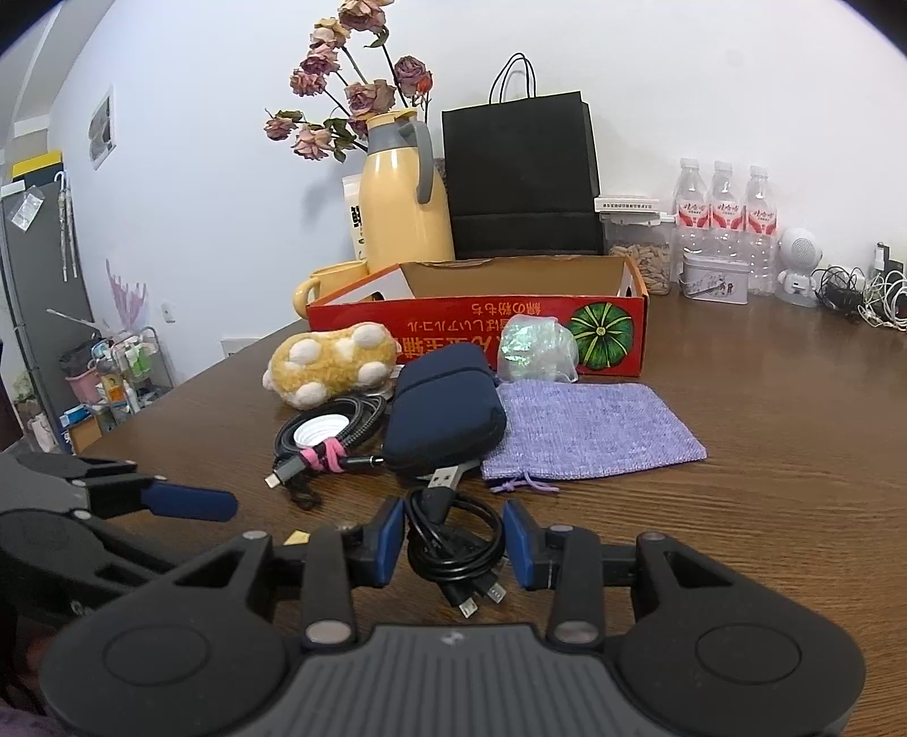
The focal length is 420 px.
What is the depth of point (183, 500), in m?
0.191
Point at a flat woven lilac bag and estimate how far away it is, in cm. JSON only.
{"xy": [590, 434], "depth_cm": 25.8}
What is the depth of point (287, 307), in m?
1.111
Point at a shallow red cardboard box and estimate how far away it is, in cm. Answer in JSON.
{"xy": [482, 329], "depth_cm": 36.2}
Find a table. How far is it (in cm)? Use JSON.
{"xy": [794, 482], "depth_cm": 19.3}
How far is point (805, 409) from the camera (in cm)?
25.6
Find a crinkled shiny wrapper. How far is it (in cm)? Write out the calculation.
Pixel: (536, 349)
Endpoints: (498, 348), (577, 348)
Size in the image = 577 - 498 = 79 px
Actual size ~ 5.9 cm
Depth = focal length * actual size / size in the image = 420 * 5.9 / 79 = 31.4 cm
